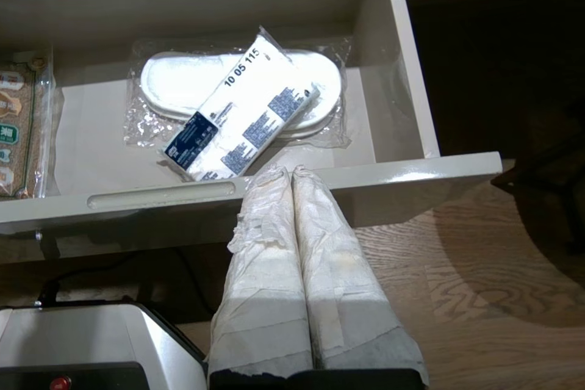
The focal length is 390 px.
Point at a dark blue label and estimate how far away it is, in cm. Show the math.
Location: (198, 131)
Edge pixels: (174, 161), (208, 120)
Size in pixels = √((208 − 174)² + (161 − 120)²) = 53 px
Actual size ≈ 6.5 cm
Depth = focal length × actual size ÷ size in pixels = 390 × 6.5 ÷ 53 = 47.8 cm
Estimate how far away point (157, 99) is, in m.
0.513
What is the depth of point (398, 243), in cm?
84.5
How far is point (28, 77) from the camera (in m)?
0.528
